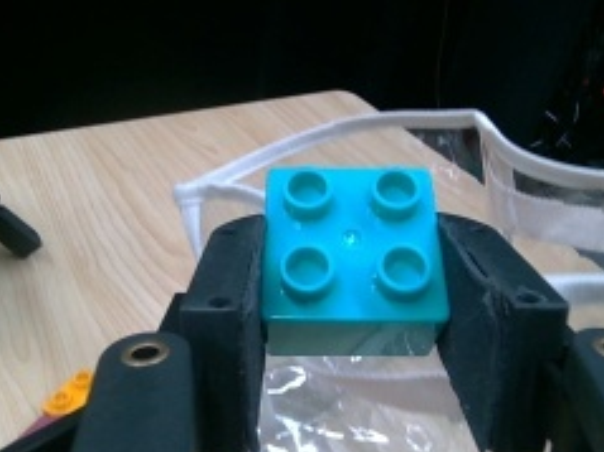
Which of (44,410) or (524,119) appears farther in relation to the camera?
(524,119)

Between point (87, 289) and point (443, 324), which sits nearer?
point (443, 324)

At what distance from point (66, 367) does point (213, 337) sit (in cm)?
31.1

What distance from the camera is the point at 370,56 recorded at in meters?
1.639

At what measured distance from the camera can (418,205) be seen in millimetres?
104

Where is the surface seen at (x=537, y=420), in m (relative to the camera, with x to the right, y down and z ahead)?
(0.032, 0.027, 0.075)

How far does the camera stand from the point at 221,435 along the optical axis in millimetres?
74

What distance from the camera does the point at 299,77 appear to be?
5.542 feet

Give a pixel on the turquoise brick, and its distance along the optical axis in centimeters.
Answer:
(352, 258), 9.8 centimeters

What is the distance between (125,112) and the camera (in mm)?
1431

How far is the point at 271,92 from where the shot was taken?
1.660 meters

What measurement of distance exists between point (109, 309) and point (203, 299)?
336 millimetres

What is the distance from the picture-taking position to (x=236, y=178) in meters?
0.322

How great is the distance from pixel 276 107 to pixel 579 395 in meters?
0.633

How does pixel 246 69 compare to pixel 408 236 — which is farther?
pixel 246 69

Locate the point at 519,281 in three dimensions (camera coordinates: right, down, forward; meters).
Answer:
(0.031, 0.008, 0.078)

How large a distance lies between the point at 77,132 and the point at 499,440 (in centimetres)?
55.7

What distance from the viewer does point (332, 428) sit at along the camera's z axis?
336 millimetres
